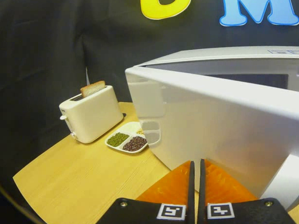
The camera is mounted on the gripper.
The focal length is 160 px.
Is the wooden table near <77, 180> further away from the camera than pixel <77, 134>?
No.
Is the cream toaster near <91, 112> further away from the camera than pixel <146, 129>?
Yes.
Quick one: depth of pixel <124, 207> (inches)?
3.0 in.
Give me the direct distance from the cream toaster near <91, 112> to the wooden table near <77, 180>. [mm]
251 mm.
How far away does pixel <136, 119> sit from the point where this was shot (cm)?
61.9 cm.
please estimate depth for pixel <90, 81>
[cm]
96.4 cm.
